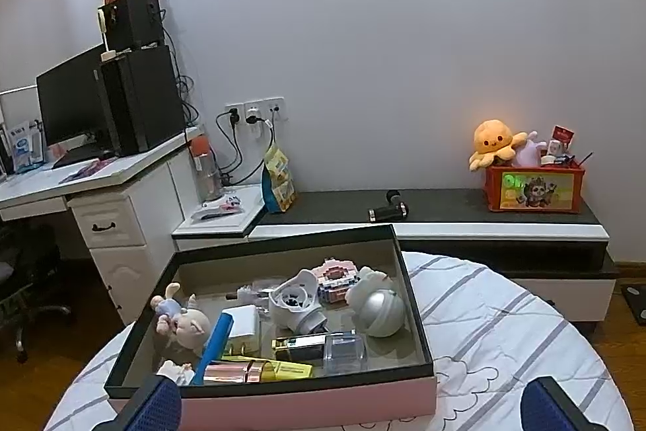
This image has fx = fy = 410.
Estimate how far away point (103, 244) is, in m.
1.244
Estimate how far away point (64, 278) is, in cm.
206.0
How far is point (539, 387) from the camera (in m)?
0.096
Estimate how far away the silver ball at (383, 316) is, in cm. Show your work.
Physical size ~ 4.2 cm
Endpoints: (366, 299), (397, 330)
Size in the image = sqrt((397 - 366)**2 + (330 - 299)**2) = 44 px
Depth = focal length * physical size / size in the image = 410 * 4.2 / 44 = 39.1 cm
